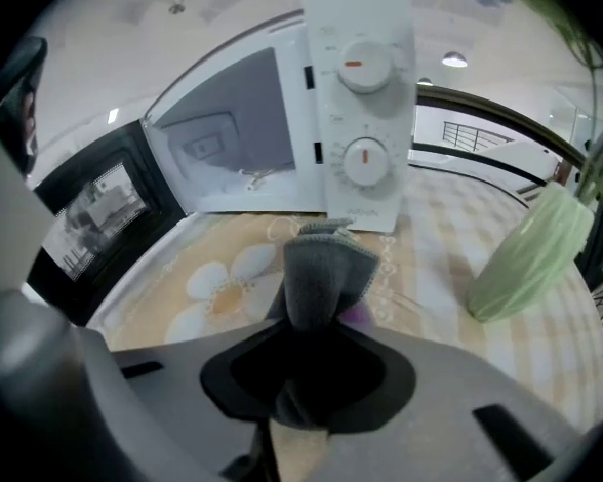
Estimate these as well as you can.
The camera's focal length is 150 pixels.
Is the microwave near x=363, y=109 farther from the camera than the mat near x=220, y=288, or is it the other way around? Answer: mat
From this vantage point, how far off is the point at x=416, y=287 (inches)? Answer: 4.8
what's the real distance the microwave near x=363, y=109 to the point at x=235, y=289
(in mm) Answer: 211
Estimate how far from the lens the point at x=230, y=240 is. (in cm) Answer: 23.3
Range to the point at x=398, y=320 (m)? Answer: 0.107
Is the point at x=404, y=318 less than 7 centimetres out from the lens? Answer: No
